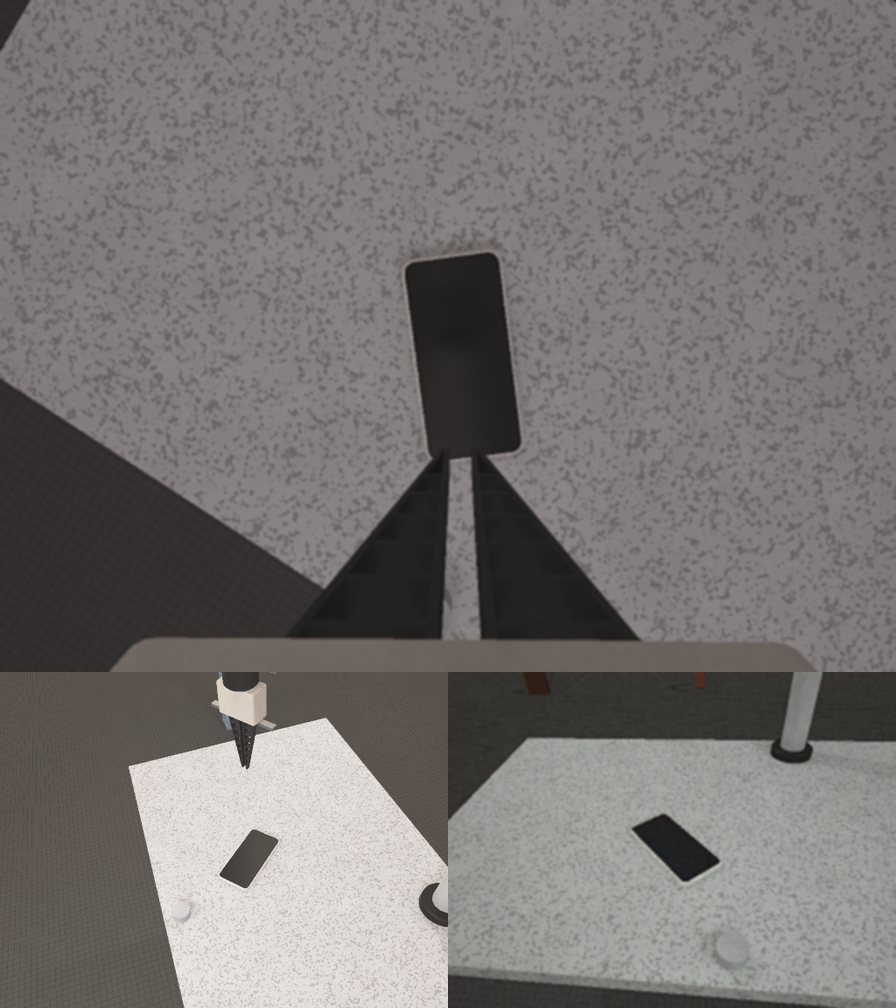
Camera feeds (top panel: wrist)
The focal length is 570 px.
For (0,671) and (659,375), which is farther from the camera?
(0,671)

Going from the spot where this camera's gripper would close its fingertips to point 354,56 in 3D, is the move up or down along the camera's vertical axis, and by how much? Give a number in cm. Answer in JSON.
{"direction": "up", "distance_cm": 24.3}

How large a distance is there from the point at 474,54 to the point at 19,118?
348 millimetres

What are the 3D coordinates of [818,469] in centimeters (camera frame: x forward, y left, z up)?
(43.4, -28.4, -10.3)

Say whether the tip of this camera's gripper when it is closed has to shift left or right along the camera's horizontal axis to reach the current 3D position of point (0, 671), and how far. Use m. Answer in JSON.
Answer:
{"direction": "left", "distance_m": 0.980}

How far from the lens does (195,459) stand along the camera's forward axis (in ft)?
1.452

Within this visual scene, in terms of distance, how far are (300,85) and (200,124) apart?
0.081 meters

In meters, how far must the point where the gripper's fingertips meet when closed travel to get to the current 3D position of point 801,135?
0.407

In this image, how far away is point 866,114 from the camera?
0.416 meters

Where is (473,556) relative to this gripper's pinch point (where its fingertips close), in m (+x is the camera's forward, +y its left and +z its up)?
(0.280, -0.017, -0.137)

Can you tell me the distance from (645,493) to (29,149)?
54.0 centimetres

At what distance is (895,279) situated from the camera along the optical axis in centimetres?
42.3

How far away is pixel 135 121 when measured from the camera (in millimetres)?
427

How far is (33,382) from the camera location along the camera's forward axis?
0.441 metres

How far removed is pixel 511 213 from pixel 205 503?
12.91 inches

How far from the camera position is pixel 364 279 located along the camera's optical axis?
1.415 ft

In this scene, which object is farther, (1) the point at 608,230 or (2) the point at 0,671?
(2) the point at 0,671

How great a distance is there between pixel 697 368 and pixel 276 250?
1.094 ft

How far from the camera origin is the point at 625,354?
431 millimetres

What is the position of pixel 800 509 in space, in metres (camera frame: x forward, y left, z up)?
(0.436, -0.271, -0.133)

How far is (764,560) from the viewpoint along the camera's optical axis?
43.9 centimetres

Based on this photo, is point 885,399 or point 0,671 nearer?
point 885,399

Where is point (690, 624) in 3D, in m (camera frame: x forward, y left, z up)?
(0.443, -0.190, -0.227)

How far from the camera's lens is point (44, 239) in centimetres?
43.4

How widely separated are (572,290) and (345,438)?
0.687ft
